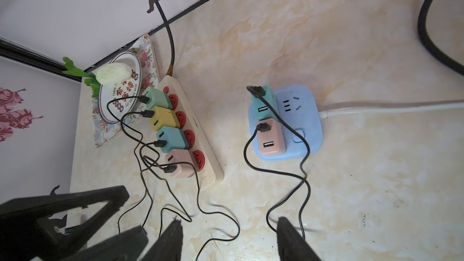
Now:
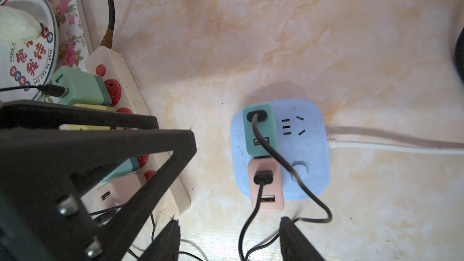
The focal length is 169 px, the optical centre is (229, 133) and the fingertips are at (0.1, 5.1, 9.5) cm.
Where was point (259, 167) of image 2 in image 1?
[260, 123]
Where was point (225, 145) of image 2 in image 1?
[247, 129]
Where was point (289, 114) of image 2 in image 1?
[288, 96]
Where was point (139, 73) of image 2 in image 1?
[188, 89]
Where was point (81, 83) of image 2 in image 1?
[157, 95]
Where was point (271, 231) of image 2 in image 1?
[285, 192]
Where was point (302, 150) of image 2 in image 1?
[299, 120]
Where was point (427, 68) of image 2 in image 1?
[398, 49]
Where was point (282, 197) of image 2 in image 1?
[278, 142]
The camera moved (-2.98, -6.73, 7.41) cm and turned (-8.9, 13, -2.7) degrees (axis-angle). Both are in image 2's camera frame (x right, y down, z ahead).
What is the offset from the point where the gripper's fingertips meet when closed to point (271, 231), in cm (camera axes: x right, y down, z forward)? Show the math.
In image 1: (285, 192)
Lens distortion: small
Corrected for the turn = (285, 192) rotated by (8.9, -13, 2.7) degrees = (241, 163)
Shift in y = 163 - 231 = -68 px
Pixels from centre = 163 - 133 = 30 px
Depth = (focal length · move down - pixels from centre · move ahead) / shift = (169 · (-6.73) - 30 · 7.41) / (-68) = (-1137.37 - 222.3) / (-68) = -1359.67 / (-68) = 20.0 cm
Right of the camera ≈ 4.9 cm
Down from the camera ≈ 10.9 cm
From the fingertips = (right, down, depth) - fingertips = (4.9, 10.9, 20.0) - (0.1, 5.1, 9.5) = (4.8, 5.8, 10.5) cm
Between the fingers? no
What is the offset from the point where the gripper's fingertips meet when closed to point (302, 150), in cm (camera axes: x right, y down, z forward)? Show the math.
In image 1: (299, 120)
Lens distortion: small
Corrected for the turn = (299, 120) rotated by (8.9, -13, 2.7) degrees = (259, 97)
Shift in y = 97 - 150 = -53 px
Pixels from centre = 97 - 133 = -36 px
Depth = (focal length · move down - pixels from centre · move ahead) / shift = (169 · (-6.73) - (-36) · 7.41) / (-53) = (-1137.37 - (-266.76)) / (-53) = -870.61 / (-53) = 16.4 cm
Right of the camera = (x - centre x) · depth / focal length = (302 - 229) · 16.4 / 169 = 7.1 cm
Down from the camera = (y - centre y) · depth / focal length = (150 - 133) · 16.4 / 169 = 1.6 cm
From the fingertips = (right, down, depth) - fingertips = (7.1, 1.6, 16.4) - (0.1, 5.1, 9.5) = (7.0, -3.5, 6.9) cm
Between the fingers? no
